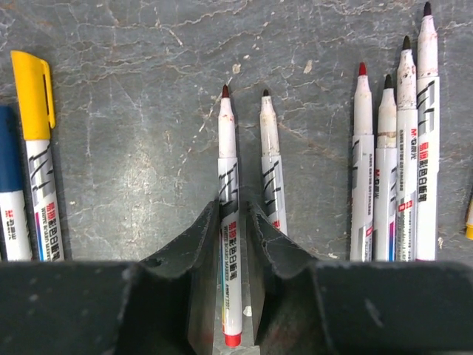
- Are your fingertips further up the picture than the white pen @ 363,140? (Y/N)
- N
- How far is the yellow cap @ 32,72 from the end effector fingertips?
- around 118 millimetres
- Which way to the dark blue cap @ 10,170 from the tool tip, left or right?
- left
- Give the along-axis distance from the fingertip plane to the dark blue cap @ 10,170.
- around 11 millimetres
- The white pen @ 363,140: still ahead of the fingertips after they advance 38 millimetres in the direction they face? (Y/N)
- N
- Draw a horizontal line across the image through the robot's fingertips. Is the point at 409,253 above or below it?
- below
